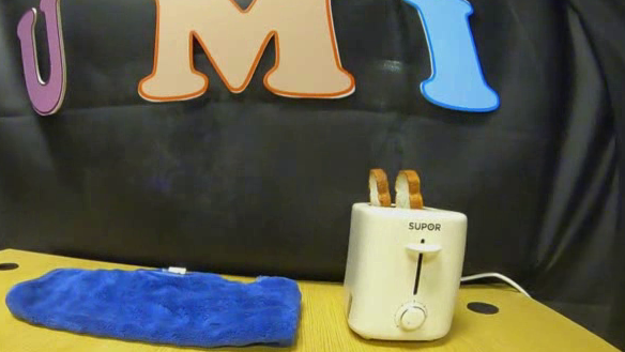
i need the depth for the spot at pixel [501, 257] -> Estimated at 62.6 cm.
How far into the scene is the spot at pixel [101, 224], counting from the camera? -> It's roughly 60.7 cm from the lens.
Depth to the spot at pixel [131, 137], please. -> I'd say 60.9 cm.
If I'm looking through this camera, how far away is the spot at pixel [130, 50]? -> Somewhere near 60.2 cm.
